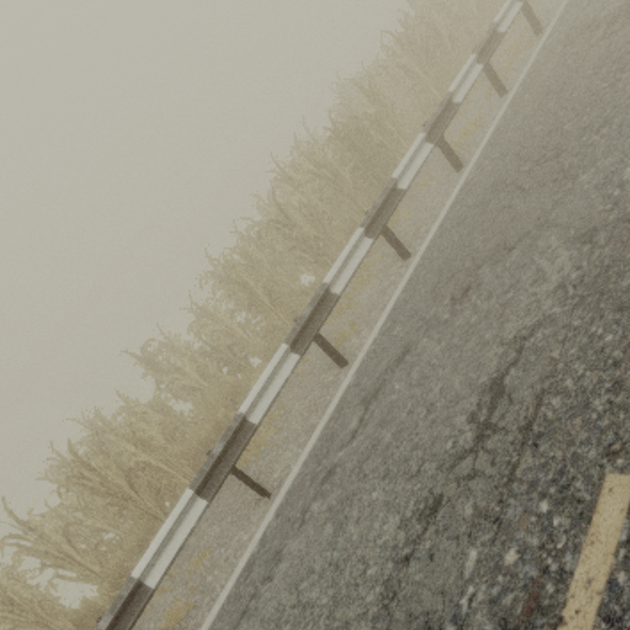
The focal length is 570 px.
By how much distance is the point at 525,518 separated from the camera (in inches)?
133

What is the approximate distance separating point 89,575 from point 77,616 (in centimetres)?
58

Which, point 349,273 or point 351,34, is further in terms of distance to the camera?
point 351,34

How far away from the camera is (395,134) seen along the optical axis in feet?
37.8

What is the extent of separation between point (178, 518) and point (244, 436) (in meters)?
1.13

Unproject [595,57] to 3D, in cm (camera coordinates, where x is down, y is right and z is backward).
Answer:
(-322, 362, -809)

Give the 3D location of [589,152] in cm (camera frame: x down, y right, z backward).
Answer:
(-161, 283, -627)

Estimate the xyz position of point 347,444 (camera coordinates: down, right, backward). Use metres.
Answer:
(1.33, 0.33, -5.62)

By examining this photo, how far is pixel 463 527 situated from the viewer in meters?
3.67

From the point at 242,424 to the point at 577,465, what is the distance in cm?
367

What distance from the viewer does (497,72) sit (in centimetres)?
1142

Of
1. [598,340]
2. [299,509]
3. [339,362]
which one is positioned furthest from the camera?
[339,362]

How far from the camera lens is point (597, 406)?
3657 mm

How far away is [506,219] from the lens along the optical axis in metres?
6.61

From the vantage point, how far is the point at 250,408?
20.2 ft

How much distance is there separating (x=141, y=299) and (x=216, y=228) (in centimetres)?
775

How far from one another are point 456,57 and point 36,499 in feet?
61.5

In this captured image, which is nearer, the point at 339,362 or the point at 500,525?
the point at 500,525

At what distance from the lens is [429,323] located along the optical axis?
20.3 feet

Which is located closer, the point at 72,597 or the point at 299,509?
the point at 299,509

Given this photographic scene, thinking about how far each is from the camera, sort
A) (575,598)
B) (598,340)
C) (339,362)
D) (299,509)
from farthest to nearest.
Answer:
(339,362) → (299,509) → (598,340) → (575,598)
